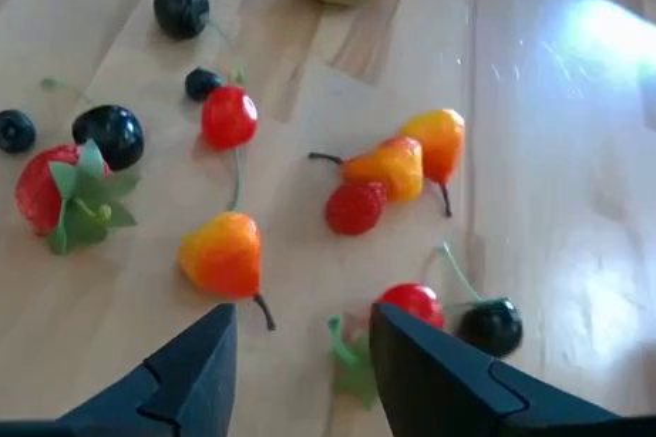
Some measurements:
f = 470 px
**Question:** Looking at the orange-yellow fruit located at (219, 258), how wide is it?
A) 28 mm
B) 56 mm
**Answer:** A

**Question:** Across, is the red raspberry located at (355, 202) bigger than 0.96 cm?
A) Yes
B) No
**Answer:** A

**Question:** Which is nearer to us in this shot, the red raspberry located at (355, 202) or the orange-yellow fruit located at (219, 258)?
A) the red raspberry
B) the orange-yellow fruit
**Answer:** B

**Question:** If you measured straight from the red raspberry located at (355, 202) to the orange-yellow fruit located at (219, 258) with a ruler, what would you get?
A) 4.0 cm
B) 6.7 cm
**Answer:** B

